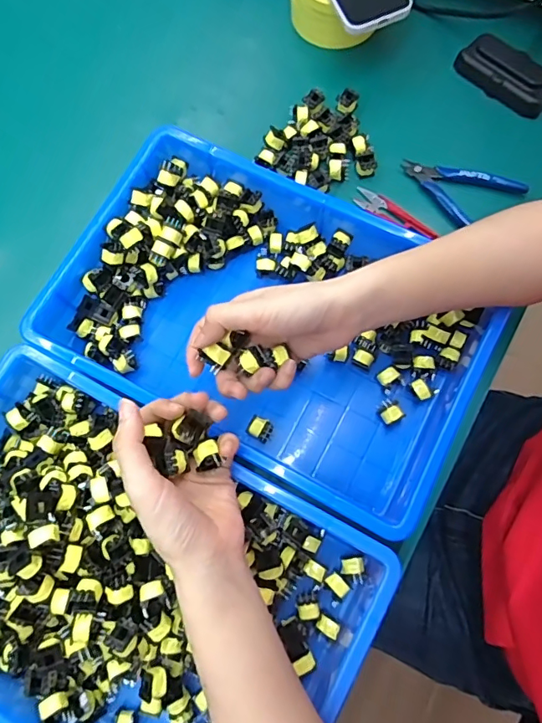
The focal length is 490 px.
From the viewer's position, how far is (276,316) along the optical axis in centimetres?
33.4

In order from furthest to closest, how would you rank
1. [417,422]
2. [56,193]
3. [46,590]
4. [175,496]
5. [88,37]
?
1. [88,37]
2. [56,193]
3. [417,422]
4. [46,590]
5. [175,496]

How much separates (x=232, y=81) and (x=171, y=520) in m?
0.478

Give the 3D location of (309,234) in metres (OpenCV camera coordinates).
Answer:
(0.036, -0.120, 0.468)

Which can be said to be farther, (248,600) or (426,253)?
(426,253)

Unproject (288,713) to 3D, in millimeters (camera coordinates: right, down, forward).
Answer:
(10, 214, 300)

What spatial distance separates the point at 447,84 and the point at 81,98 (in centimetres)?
42.7

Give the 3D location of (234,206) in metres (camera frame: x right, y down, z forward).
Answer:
(-0.035, -0.151, 0.480)

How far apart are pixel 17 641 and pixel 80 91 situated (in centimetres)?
56.7

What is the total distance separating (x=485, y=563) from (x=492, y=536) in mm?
28

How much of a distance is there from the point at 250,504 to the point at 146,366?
0.174m

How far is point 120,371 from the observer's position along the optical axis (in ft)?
1.501

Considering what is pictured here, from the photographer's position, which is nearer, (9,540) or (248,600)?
(248,600)

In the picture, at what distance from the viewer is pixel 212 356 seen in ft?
1.184

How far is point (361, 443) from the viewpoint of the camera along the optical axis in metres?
0.445

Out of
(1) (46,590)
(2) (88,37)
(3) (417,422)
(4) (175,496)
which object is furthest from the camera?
(2) (88,37)

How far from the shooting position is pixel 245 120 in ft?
1.748

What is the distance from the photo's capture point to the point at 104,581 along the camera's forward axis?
36.1 cm

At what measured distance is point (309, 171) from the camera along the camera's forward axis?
51.0 cm

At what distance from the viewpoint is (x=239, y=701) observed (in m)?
0.289

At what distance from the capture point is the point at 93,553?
367 mm

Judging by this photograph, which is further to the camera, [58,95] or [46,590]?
[58,95]

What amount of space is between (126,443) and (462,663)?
452 mm
